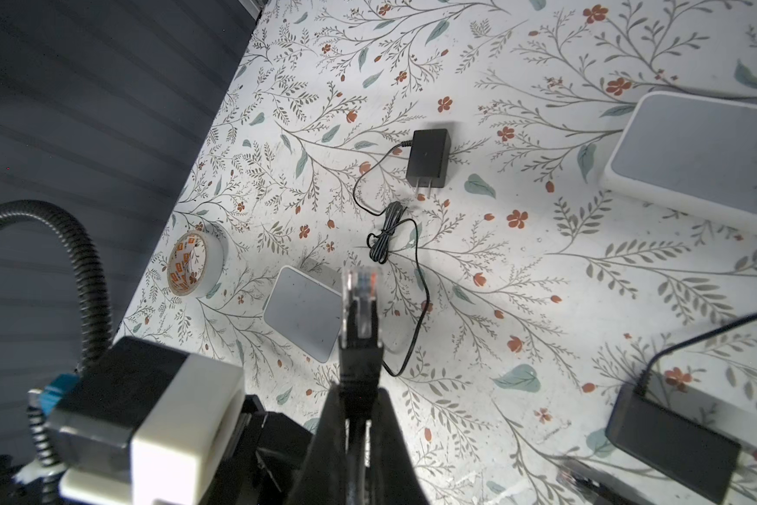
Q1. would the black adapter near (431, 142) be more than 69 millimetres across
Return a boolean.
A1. False

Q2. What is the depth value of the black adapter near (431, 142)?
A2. Around 289 millimetres.

